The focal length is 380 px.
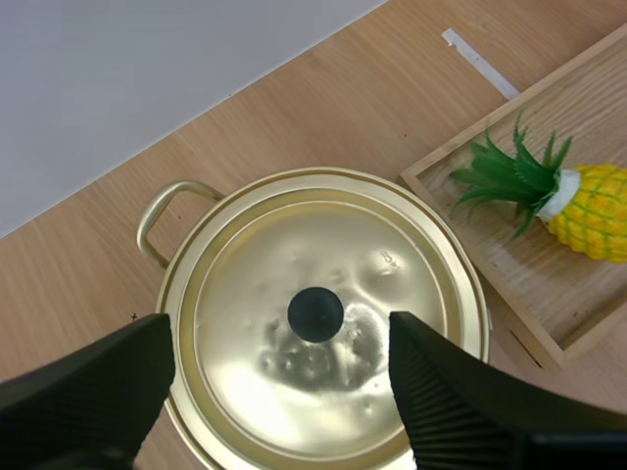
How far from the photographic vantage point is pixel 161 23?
9.22 inches

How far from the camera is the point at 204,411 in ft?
0.620

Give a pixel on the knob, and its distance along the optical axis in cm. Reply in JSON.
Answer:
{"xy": [315, 315], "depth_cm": 17.1}

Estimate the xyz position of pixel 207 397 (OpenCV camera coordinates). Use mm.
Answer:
(-58, 84, 193)

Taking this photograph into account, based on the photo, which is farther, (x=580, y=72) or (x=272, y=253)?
(x=580, y=72)

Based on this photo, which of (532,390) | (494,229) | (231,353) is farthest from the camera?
(494,229)

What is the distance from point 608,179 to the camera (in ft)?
0.726

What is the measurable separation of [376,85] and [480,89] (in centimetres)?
8.6

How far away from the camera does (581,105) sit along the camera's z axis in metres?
0.296

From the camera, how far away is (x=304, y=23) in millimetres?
308

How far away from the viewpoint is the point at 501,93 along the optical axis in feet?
1.025

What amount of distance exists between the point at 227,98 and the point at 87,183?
134 millimetres

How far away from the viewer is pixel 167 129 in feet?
1.029

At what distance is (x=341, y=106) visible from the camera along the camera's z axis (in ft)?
1.039

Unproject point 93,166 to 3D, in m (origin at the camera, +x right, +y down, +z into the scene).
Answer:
(-0.179, -0.052, 0.297)

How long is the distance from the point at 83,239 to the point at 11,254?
0.058m

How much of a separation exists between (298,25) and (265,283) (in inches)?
8.66

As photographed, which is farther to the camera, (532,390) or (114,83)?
(114,83)
